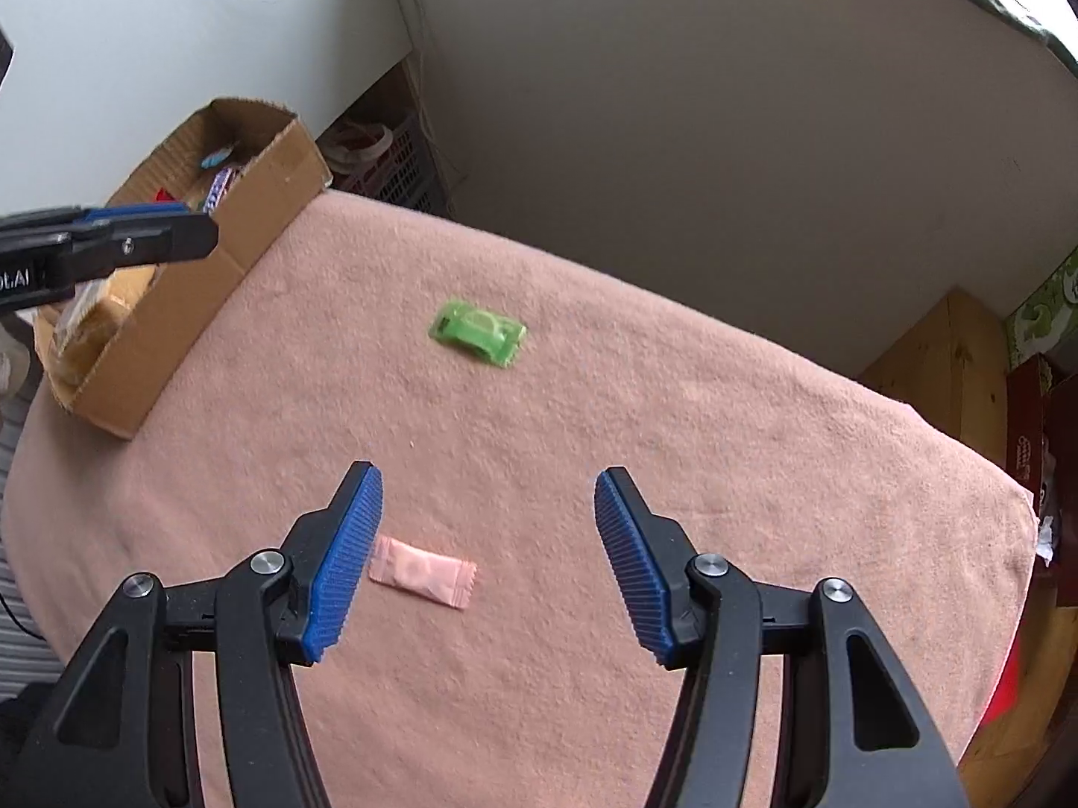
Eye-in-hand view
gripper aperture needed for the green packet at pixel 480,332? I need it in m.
That'd be about 0.025 m.
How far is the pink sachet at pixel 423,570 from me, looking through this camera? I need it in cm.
Looks like 19.0 cm.
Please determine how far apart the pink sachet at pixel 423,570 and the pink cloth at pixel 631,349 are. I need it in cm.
Roughly 14.6 cm in a straight line.
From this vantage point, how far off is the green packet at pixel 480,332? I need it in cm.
The depth is 23.5 cm.
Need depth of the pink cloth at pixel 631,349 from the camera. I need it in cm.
Somewhere near 22.2 cm.
